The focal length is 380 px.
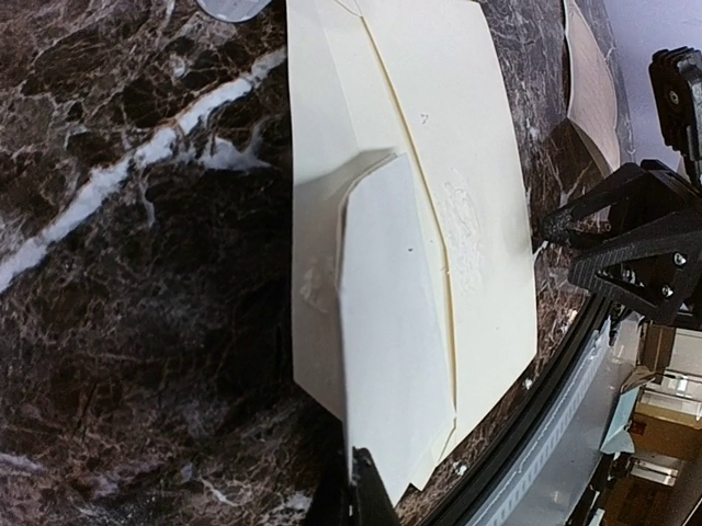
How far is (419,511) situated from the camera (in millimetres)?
171

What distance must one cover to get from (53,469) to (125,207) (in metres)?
0.07

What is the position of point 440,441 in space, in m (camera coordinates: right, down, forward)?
(0.049, 0.087, 0.168)

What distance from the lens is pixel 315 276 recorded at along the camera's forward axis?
11.5 cm

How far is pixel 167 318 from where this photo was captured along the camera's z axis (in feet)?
0.29

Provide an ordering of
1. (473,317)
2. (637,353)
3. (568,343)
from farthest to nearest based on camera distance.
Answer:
1. (637,353)
2. (568,343)
3. (473,317)

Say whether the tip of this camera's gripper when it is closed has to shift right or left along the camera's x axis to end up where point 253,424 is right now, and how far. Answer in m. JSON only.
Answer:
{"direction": "left", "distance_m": 0.029}

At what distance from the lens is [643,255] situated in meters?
0.15

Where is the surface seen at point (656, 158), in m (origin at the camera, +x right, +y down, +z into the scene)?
(0.562, -0.190, 0.489)

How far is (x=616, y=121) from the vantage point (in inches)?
14.73

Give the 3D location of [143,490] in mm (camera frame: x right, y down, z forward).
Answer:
(-58, 66, 86)

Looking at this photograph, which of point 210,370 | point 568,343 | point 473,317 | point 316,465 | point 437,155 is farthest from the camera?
point 568,343

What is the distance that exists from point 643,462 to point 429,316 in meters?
6.37

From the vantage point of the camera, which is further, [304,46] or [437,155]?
[437,155]

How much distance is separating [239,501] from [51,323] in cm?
8.2

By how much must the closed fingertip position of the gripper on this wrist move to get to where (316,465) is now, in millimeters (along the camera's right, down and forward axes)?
(-12, 19, 31)

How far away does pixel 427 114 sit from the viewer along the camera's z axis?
0.14 metres

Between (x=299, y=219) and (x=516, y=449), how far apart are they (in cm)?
24.4

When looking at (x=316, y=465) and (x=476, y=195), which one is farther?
(x=476, y=195)

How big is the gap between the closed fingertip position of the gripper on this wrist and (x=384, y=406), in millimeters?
37

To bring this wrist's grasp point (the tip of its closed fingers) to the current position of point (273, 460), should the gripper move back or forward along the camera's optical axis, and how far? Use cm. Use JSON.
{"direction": "forward", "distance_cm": 2.0}

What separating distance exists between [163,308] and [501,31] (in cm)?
22.1

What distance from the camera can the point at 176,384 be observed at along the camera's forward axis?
9.2 centimetres

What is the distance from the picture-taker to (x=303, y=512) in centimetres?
12.2

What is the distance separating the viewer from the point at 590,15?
318mm

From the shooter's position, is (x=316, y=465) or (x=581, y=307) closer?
(x=316, y=465)

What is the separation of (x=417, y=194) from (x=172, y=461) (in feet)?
0.41
